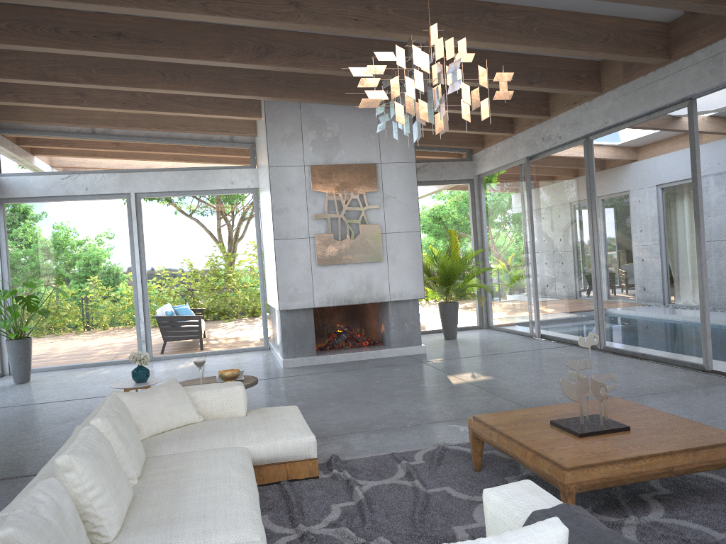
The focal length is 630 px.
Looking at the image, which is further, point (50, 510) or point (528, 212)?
point (528, 212)

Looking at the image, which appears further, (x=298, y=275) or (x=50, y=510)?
(x=298, y=275)

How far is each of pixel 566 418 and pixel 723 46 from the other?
13.5 ft

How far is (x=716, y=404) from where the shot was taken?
504cm

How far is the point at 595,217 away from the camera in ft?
26.2

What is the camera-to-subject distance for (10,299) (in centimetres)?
954

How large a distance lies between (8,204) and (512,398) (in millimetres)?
8067

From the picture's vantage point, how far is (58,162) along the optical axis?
31.9 feet

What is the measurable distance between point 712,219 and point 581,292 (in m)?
4.77

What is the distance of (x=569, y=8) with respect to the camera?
5982 mm

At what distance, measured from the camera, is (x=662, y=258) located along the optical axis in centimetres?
685

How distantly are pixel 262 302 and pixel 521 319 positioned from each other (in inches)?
165

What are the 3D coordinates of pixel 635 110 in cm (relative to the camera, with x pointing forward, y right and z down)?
(690, 299, -178)

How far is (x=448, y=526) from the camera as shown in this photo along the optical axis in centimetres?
308

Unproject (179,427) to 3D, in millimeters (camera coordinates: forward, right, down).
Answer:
(4199, -1224, 1039)

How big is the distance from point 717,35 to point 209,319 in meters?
7.85

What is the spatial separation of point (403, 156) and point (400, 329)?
2429 millimetres

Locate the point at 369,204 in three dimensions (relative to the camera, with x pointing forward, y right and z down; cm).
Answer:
(863, 9, -93)

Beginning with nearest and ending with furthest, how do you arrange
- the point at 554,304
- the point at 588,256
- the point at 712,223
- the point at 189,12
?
the point at 189,12 < the point at 588,256 < the point at 554,304 < the point at 712,223

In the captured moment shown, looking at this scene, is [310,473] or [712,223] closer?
[310,473]

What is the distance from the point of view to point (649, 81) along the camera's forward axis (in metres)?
6.62

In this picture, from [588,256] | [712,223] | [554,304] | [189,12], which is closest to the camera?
[189,12]

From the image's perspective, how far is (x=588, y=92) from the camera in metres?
7.41
